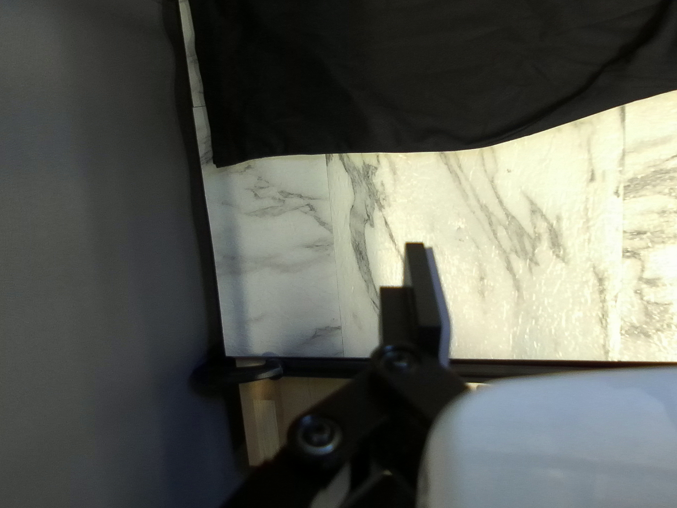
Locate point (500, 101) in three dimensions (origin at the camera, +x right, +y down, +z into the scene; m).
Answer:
(0.165, -0.155, 0.512)

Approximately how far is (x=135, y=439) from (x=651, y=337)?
553 millimetres

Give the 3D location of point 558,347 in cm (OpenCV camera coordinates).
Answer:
(24.1, 10.3, 54.2)

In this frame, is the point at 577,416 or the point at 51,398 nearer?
the point at 577,416

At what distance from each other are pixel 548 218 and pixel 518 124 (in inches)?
4.00

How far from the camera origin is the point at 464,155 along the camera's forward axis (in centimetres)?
53.2

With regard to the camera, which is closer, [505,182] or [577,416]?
[577,416]

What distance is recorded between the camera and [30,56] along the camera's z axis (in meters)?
0.437

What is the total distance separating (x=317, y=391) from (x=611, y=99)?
17.97 inches

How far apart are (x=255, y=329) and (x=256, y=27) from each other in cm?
34.9

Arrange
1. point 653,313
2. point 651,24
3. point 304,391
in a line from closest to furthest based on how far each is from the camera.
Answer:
point 651,24, point 653,313, point 304,391

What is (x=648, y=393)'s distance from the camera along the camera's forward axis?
0.234 feet

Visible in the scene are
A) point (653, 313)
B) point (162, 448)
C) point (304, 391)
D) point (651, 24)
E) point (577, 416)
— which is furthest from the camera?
point (304, 391)

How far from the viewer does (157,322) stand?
0.576m

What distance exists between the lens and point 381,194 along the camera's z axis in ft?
1.851

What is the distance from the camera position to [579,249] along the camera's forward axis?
518 mm

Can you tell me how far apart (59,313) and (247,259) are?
219 mm

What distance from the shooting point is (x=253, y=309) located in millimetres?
634

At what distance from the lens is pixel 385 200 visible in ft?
1.851

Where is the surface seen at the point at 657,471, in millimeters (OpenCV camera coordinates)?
(40, 27, 61)

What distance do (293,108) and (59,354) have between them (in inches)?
13.31

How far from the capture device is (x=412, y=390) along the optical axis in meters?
0.093

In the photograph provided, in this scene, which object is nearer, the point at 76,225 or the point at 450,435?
the point at 450,435
